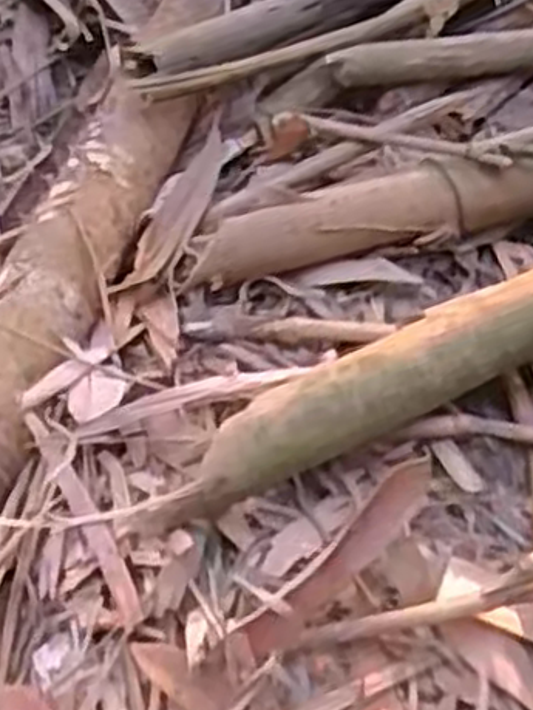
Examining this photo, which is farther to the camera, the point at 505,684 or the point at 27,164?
the point at 27,164

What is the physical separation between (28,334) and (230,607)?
0.20 m

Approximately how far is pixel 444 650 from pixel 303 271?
10.26 inches

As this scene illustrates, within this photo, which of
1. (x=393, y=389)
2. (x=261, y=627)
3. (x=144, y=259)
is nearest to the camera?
(x=261, y=627)

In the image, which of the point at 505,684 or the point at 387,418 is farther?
the point at 387,418

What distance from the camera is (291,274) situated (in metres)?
0.69

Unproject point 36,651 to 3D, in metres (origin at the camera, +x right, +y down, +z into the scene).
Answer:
(-0.111, 0.142, 0.515)

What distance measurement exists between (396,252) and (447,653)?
27.0 centimetres

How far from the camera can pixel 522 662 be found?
0.52 m

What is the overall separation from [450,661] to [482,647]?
0.02 m

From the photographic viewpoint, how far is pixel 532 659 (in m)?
0.52

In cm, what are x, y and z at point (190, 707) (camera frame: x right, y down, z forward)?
(-3.4, 15.7, 48.5)

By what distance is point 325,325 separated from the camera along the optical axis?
64.7 cm

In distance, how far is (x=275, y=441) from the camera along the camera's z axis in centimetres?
54.5

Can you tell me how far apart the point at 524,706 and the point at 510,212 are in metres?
0.33

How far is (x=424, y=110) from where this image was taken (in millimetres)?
721

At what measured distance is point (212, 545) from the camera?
1.822ft

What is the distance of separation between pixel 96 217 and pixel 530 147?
0.964 ft

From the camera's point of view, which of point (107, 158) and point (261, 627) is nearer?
point (261, 627)

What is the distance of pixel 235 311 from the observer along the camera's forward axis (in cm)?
66.4

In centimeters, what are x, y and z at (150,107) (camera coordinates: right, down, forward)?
(-8.4, -17.9, 73.9)

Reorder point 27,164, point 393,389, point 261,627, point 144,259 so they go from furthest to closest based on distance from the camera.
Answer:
point 27,164 → point 144,259 → point 393,389 → point 261,627

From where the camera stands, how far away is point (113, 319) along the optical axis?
25.77 inches
